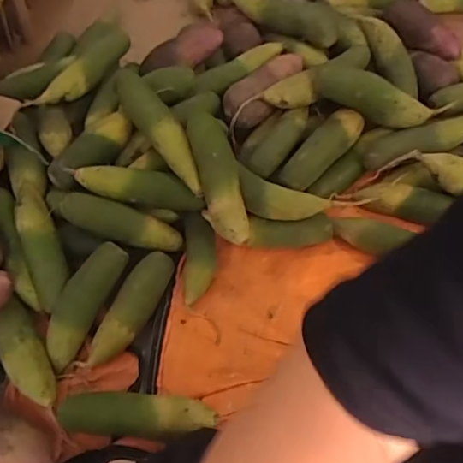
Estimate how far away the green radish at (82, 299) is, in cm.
76.4
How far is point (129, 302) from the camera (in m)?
0.753
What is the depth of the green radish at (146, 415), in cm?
69.0
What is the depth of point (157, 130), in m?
0.779
